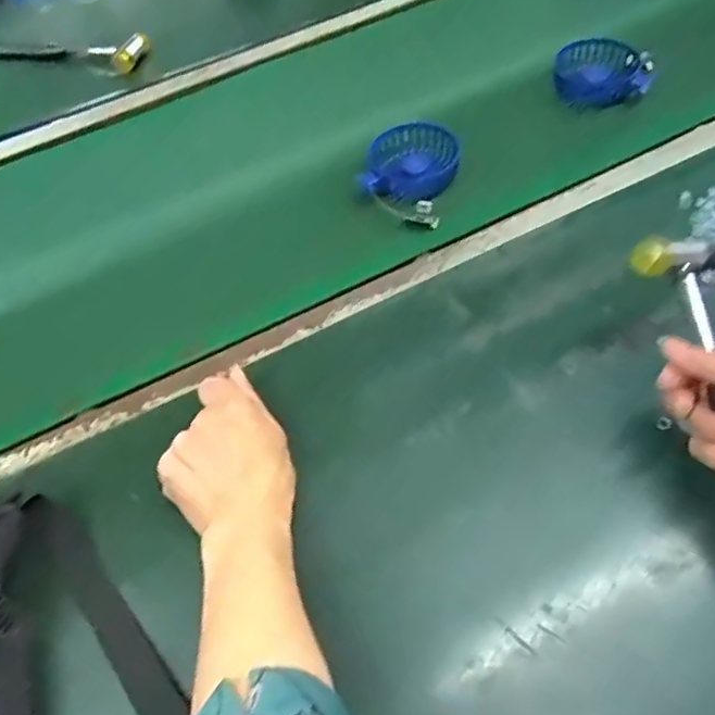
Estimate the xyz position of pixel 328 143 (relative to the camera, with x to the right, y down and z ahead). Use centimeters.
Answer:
(-4.9, -36.6, 110.7)

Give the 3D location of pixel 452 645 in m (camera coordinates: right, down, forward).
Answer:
(0.063, 0.191, 0.434)

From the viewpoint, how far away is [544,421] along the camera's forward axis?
1.576 feet

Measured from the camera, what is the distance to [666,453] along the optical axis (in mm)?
463

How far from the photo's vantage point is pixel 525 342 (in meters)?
0.518

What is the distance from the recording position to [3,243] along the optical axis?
1058 mm

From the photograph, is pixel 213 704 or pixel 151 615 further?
pixel 151 615

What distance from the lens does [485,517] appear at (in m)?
0.453

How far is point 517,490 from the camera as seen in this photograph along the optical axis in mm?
457

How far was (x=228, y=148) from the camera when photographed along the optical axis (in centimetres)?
110.4

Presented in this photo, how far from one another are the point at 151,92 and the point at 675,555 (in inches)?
29.67

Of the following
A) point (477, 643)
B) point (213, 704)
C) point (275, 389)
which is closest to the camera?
point (213, 704)

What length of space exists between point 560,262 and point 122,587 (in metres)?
0.423

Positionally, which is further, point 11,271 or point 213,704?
point 11,271

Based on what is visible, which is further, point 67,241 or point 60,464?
point 67,241

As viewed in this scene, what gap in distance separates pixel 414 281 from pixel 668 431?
23.5 cm

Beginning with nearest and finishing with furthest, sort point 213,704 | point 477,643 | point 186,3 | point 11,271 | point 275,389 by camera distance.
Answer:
point 213,704, point 477,643, point 275,389, point 186,3, point 11,271

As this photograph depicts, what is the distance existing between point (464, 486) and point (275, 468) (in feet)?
0.436

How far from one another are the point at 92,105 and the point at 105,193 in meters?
0.326

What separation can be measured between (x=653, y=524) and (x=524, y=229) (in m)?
0.283

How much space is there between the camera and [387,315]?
54.3cm

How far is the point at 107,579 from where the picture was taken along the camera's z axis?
0.450 m

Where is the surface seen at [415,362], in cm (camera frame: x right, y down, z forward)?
(4.6, 0.4, 51.0)
